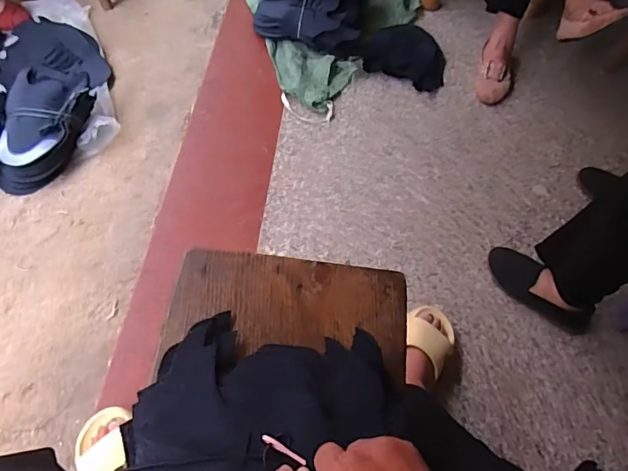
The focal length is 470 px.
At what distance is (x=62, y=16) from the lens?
1311 mm

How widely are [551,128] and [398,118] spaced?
1.353 feet

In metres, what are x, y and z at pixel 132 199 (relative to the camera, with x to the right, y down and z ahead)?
(-0.394, -0.079, 1.015)

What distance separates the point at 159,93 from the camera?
1.193m

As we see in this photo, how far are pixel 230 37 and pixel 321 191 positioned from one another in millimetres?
530

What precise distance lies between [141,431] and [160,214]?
659mm

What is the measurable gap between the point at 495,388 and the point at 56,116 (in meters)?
1.060

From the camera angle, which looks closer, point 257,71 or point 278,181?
point 278,181

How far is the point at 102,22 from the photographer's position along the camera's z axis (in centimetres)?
134.6

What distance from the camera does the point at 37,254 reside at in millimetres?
964

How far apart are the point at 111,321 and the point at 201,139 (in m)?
0.457

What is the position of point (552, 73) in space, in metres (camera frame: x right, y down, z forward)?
(0.680, -0.462, 1.333)

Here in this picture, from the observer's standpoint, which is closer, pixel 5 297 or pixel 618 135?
pixel 5 297

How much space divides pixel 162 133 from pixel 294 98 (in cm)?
33.3

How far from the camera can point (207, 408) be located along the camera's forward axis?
378 millimetres

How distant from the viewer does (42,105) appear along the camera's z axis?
1.033 meters

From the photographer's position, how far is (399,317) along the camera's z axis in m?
0.462

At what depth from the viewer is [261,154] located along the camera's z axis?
1.094 m

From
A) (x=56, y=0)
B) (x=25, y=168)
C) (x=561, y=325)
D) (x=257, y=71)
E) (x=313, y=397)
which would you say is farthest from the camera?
(x=56, y=0)

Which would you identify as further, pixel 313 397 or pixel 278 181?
pixel 278 181

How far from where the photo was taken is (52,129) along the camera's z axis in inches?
40.31

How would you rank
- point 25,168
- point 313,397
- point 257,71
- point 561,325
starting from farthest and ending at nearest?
point 257,71 → point 25,168 → point 561,325 → point 313,397

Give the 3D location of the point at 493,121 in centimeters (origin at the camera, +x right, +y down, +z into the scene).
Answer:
(47.0, -29.7, 122.1)
